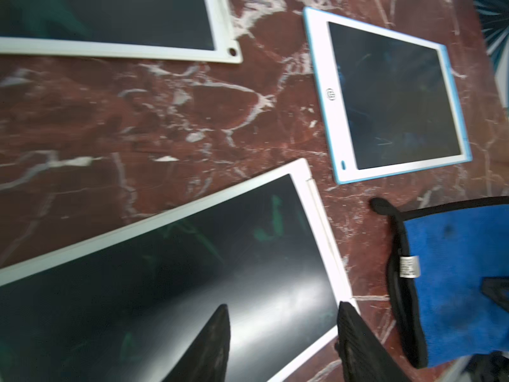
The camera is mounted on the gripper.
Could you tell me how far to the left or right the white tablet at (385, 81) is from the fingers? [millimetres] 134 mm right.
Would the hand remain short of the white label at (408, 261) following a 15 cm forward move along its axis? No.
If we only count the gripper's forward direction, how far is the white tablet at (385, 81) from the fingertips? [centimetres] 25.1 cm.
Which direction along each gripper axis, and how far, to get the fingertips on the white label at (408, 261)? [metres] 0.135 m right, 0.081 m down and 0.111 m forward.
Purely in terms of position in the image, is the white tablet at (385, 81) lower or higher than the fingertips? Higher.
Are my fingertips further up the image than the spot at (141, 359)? Yes.
